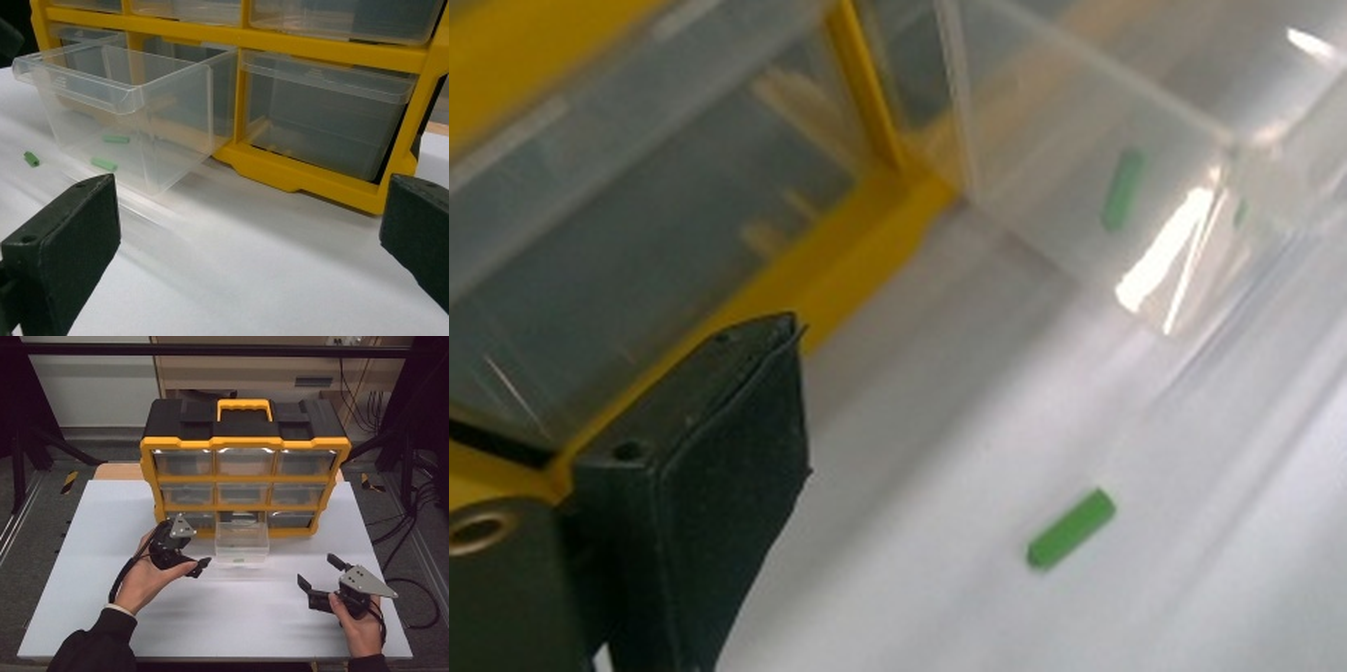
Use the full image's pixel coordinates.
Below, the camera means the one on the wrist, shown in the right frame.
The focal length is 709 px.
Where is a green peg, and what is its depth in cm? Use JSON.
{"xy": [1068, 531], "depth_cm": 17.6}
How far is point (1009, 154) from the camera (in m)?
0.16
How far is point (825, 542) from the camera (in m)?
0.18
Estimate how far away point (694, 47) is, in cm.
12.6
